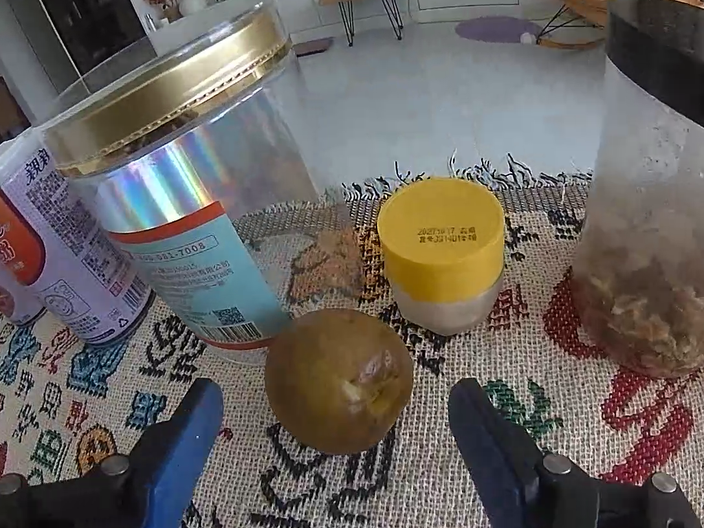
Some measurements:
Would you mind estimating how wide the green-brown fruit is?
1.8 in.

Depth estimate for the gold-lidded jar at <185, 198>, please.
4.0 in.

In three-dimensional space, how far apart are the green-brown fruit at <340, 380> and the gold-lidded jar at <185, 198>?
2.6 in.

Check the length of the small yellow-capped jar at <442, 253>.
2.4 in.

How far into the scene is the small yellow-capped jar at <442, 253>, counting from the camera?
4.8 in.

